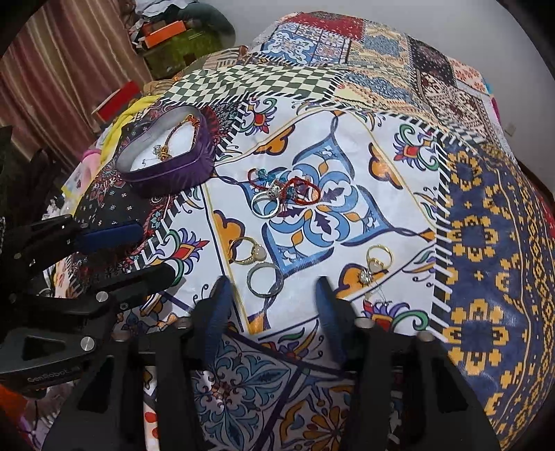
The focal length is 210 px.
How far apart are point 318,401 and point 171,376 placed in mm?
77

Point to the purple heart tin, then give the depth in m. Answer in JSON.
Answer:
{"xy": [166, 173], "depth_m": 0.153}

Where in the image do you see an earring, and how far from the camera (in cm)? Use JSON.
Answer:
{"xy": [365, 276], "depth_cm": 12.2}

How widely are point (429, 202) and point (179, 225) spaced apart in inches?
7.64

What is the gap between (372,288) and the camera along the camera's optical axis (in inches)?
4.59

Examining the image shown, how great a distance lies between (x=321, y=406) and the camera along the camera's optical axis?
0.080 meters

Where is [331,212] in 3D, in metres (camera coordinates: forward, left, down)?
(0.148, -0.044, -0.012)

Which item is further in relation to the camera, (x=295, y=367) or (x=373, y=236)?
(x=373, y=236)

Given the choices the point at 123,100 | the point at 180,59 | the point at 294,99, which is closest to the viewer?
the point at 294,99

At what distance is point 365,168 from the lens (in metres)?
0.148

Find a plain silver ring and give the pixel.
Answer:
(265, 279)

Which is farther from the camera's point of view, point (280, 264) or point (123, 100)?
point (123, 100)

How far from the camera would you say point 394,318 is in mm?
96

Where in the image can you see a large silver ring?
(266, 204)

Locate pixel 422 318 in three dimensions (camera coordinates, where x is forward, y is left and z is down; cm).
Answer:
(8.6, -8.1, 4.7)

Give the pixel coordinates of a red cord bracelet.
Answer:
(301, 193)

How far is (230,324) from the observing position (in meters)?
0.117

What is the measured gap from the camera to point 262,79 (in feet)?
0.684

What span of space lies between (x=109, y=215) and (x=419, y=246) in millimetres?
261

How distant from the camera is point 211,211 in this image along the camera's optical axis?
158mm

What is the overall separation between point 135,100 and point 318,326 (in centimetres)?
101.8

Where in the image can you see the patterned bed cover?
(485, 243)

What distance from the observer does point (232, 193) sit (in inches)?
6.49
